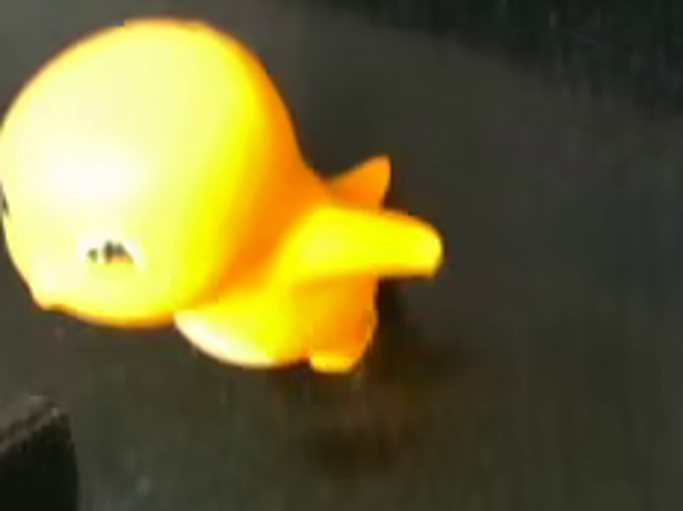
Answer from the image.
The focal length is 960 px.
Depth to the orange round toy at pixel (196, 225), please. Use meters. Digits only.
0.211
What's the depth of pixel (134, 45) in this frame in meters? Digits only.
0.216
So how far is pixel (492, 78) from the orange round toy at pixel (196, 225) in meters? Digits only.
0.169
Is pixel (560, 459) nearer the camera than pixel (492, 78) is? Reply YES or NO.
YES.
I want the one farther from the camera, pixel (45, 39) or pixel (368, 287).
pixel (45, 39)
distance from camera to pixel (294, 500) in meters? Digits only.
0.304
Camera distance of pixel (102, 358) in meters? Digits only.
0.340
